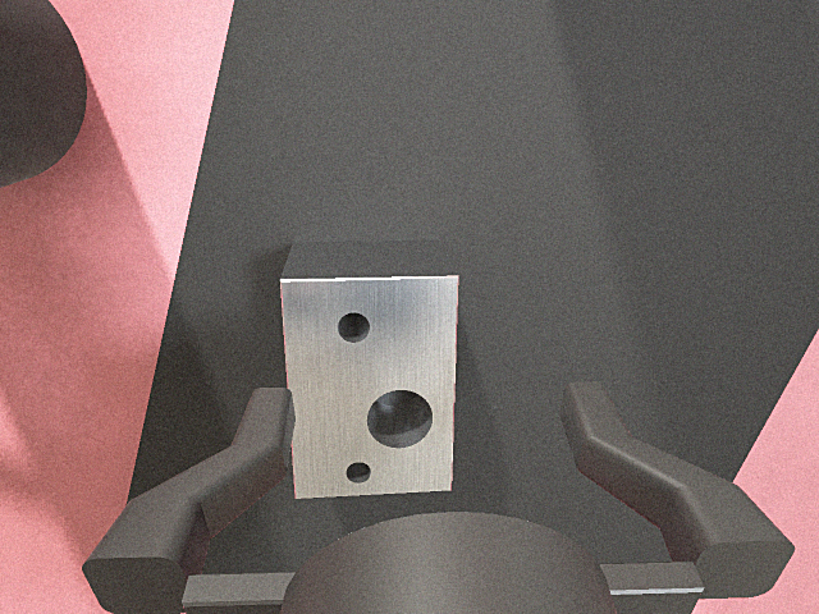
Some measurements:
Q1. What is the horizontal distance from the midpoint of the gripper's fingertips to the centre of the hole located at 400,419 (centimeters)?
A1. 3

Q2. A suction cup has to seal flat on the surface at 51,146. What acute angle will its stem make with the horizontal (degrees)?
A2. 1

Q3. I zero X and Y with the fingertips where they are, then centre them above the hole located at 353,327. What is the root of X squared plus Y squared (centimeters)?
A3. 2

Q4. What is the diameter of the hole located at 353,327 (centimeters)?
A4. 1

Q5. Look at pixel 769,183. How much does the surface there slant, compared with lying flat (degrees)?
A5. 0

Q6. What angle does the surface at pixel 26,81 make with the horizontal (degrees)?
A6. 90

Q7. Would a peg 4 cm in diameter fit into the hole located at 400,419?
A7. No

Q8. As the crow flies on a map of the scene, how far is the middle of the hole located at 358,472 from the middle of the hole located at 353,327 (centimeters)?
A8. 5

